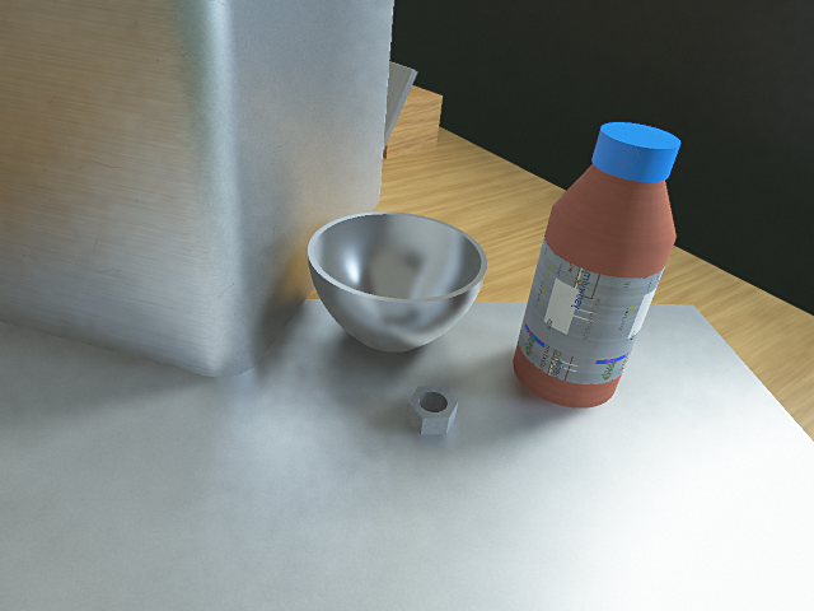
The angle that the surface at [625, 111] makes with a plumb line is 0 deg.
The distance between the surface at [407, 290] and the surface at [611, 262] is 12.6 cm.
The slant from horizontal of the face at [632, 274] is 89 deg.
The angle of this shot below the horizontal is 35 deg.
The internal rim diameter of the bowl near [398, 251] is 8.1 cm.
